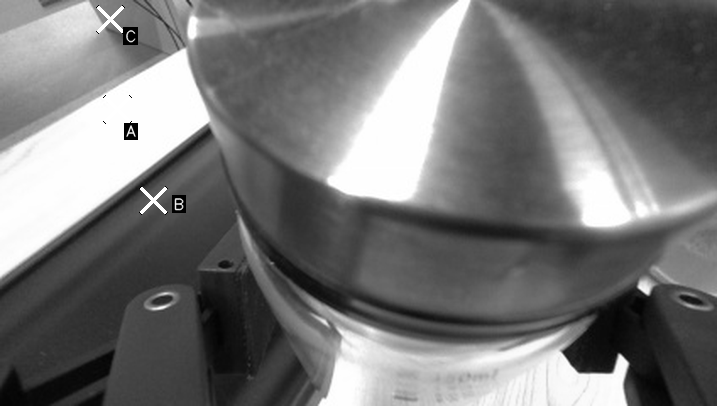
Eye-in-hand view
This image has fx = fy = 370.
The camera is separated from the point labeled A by 0.343 meters.
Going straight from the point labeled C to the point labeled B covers 1.932 meters.
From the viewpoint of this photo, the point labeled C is 1.686 meters away.
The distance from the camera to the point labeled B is 0.267 meters.
